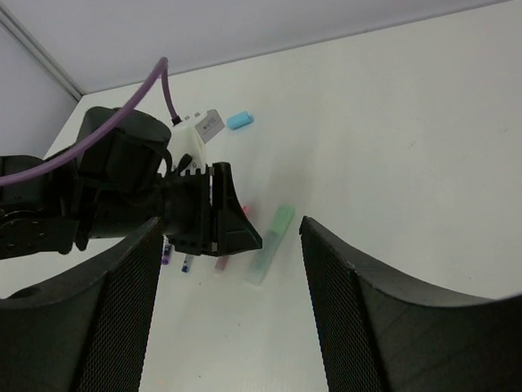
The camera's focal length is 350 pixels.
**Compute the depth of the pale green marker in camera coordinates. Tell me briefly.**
Its depth is about 18.0 in.

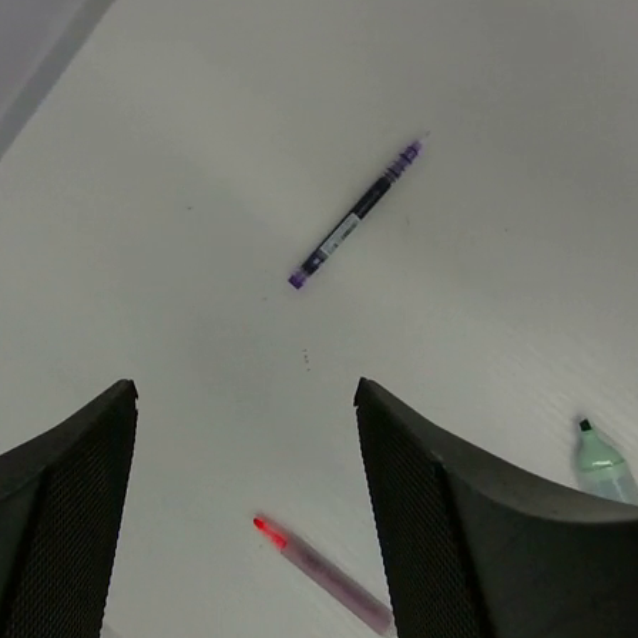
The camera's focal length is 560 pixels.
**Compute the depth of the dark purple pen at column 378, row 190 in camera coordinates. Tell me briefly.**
Its depth is about 13.4 in.

